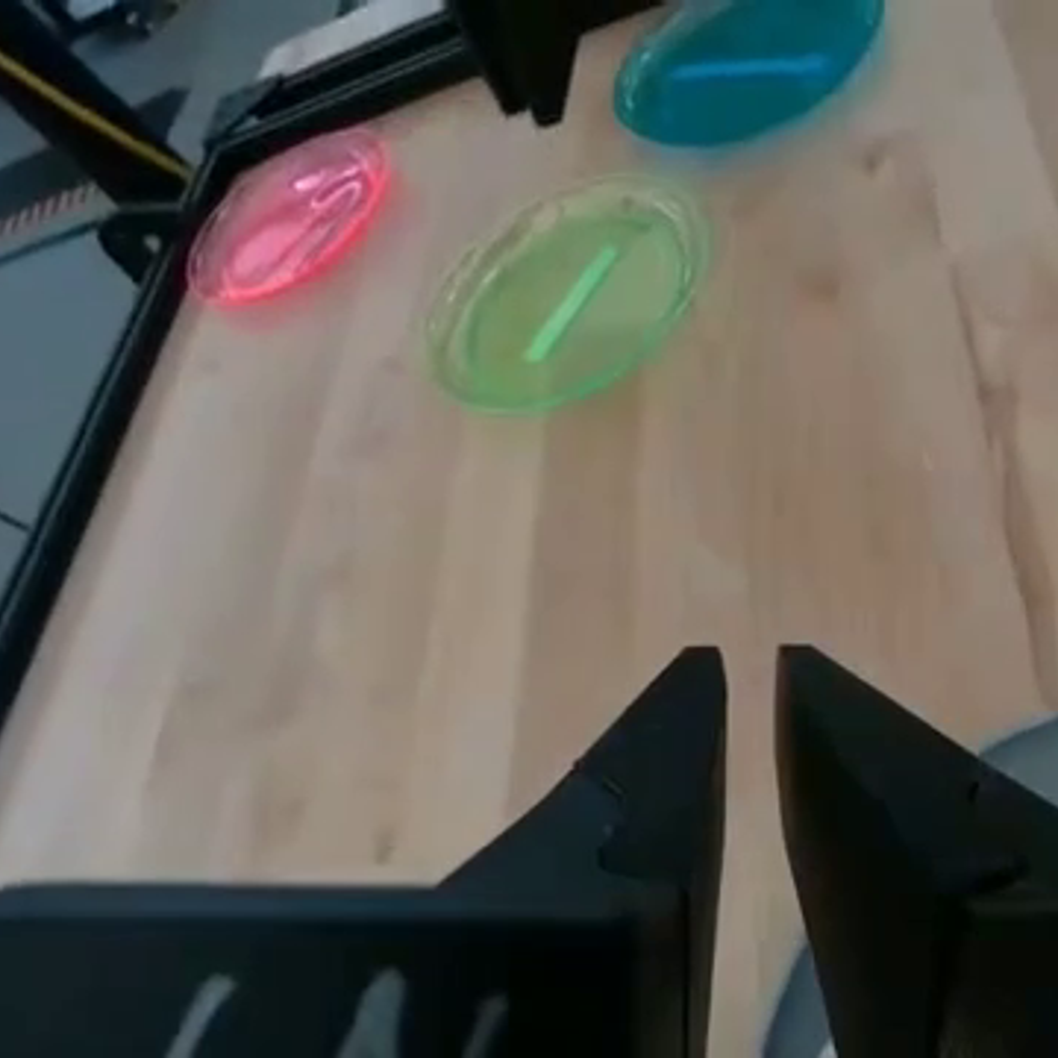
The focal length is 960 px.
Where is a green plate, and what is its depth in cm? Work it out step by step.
Location: (562, 304)
Opposite edges: (447, 389), (692, 202)
Apparent span = sqrt((692 - 447)**2 + (389 - 202)**2) = 308 px
Real span ~ 16.1 cm
Depth = focal length * real span / apparent span = 960 * 16.1 / 308 = 50.2 cm
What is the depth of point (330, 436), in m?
0.508
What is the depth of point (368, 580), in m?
0.441
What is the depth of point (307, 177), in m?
0.669
